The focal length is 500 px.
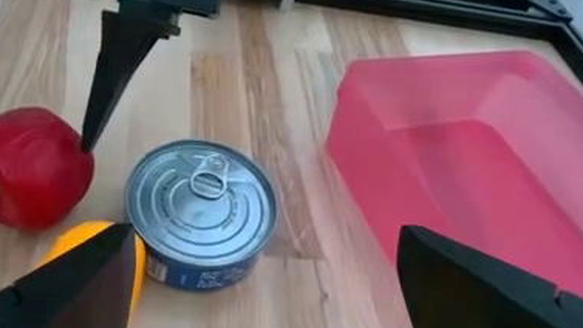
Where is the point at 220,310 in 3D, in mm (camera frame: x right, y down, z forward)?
(-40, 80, 275)

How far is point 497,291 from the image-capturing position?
79mm

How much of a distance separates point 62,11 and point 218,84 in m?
0.15

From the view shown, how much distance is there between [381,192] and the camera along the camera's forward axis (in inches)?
13.05

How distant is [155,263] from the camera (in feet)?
0.85

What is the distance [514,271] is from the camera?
0.09m

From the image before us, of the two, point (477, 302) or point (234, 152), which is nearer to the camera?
point (477, 302)

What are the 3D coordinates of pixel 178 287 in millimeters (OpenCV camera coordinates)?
(-62, 67, 269)

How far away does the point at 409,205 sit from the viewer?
0.31 metres

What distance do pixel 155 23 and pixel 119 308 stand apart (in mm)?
152

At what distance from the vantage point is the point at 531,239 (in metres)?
0.38

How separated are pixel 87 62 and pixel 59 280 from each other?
330 millimetres

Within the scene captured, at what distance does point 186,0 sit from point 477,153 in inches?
11.69

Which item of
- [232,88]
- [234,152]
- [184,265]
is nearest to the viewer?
[184,265]

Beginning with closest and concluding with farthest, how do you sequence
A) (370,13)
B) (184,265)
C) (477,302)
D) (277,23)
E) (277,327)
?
(477,302) → (184,265) → (277,327) → (277,23) → (370,13)

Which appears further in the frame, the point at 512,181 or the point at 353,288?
the point at 512,181

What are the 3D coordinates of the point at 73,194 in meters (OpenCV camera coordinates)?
(-0.116, 0.016, 0.255)

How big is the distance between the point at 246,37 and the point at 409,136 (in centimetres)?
16.1

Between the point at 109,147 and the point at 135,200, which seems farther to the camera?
the point at 109,147

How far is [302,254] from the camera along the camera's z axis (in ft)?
1.03

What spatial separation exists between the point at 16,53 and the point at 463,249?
35.9cm

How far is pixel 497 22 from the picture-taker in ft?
1.86

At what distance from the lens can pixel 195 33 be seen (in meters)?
0.43
